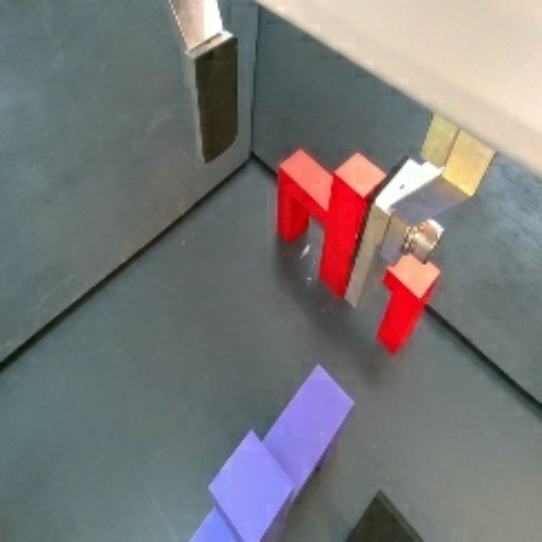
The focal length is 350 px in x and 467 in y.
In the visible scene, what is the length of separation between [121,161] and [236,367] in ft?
0.63

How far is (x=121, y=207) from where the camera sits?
1.130 ft

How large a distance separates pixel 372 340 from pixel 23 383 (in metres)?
0.31

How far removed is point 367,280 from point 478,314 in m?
0.23

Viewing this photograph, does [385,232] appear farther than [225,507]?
No

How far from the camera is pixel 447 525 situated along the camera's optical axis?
0.25 meters

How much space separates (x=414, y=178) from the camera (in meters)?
0.10

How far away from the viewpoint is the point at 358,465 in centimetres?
26.9

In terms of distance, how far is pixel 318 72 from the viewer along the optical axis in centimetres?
38.2

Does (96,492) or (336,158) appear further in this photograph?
(336,158)

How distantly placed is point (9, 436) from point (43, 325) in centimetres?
7.5

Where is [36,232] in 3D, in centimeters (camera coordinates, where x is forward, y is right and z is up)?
(30.2, -21.0, 2.6)

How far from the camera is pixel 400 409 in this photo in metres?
0.29

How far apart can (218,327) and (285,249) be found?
3.83 inches

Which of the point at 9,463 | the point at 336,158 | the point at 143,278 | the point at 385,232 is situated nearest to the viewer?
the point at 385,232

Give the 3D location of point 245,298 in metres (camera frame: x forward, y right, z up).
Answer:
(0.340, -0.025, -0.020)

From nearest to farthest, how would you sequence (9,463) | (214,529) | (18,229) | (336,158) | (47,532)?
(214,529) → (47,532) → (9,463) → (18,229) → (336,158)

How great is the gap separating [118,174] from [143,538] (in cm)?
24.5

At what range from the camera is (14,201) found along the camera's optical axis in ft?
0.96

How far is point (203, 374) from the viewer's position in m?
0.30

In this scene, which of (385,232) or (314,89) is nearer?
(385,232)

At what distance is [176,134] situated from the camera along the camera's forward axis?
1.224 ft

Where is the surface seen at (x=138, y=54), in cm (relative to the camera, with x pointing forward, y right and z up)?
(34.1, -13.2, 16.2)
